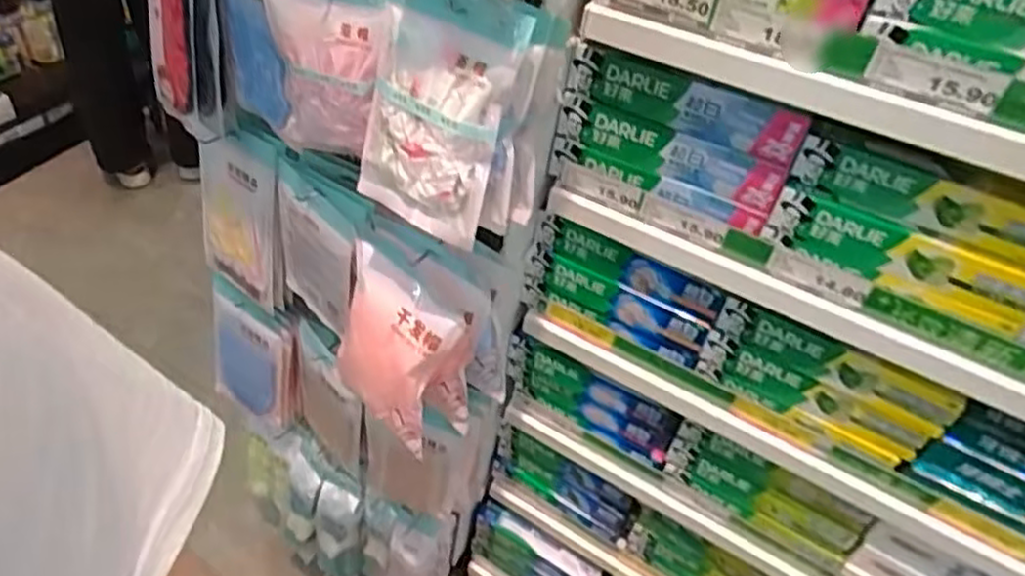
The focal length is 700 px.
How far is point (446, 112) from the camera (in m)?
0.573
